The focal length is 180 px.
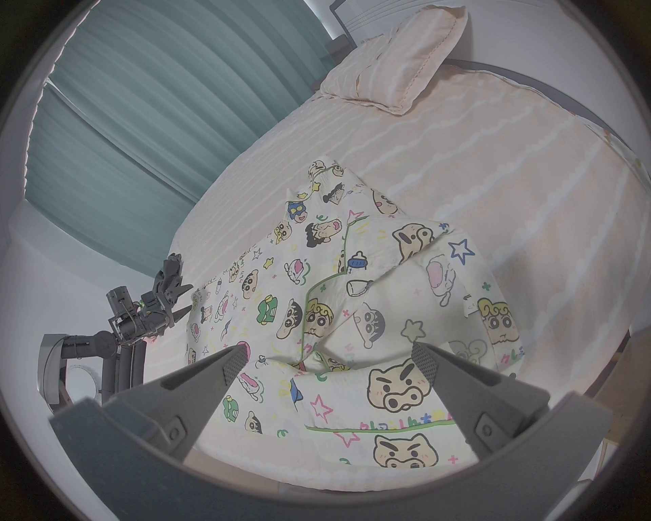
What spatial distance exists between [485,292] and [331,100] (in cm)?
81.3

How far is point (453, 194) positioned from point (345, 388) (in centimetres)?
24.2

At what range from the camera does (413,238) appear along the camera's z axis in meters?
0.156

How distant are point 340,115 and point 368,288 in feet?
1.762

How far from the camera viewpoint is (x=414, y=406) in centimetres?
9.9

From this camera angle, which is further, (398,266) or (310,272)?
(310,272)

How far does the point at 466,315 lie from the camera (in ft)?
0.411

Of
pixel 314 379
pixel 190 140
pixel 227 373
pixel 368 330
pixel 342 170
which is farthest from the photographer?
pixel 190 140

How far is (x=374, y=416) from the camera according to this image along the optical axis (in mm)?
111

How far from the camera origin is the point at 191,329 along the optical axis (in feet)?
1.243

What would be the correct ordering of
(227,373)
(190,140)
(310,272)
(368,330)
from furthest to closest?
(190,140) → (310,272) → (368,330) → (227,373)

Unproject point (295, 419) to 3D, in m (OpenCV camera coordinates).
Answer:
(-0.032, 0.178, 0.154)

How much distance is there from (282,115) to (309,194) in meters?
1.308

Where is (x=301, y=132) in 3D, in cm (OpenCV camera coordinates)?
(-8.6, -46.9, 55.1)

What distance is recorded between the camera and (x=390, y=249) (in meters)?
0.161

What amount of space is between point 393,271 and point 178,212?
203.5 centimetres

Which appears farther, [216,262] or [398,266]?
[216,262]

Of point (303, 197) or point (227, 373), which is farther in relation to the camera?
point (303, 197)

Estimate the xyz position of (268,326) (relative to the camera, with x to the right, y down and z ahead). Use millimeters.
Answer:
(-84, 97, 245)

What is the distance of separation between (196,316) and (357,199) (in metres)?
0.479

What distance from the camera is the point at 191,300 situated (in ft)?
1.530

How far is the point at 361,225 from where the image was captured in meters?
0.181

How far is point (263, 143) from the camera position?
798 millimetres
